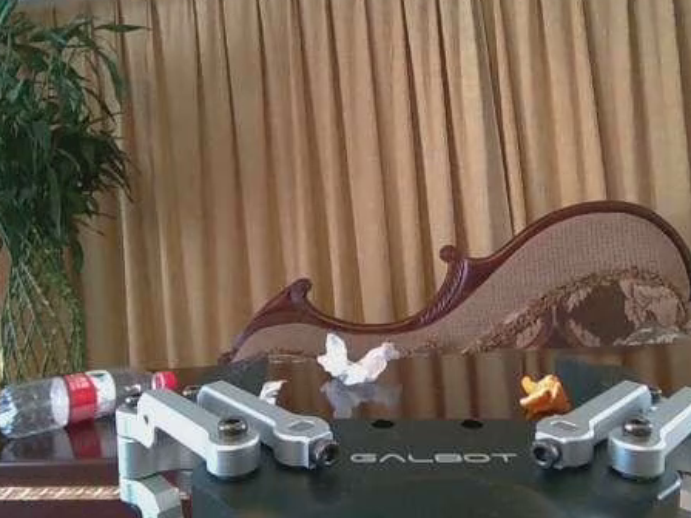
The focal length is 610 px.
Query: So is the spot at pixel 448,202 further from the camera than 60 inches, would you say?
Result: yes
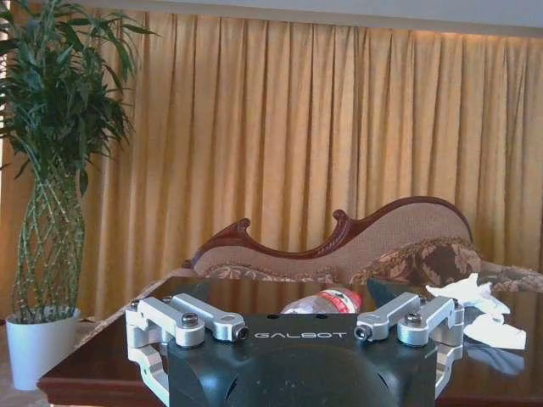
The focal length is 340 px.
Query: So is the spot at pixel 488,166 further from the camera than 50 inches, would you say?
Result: yes
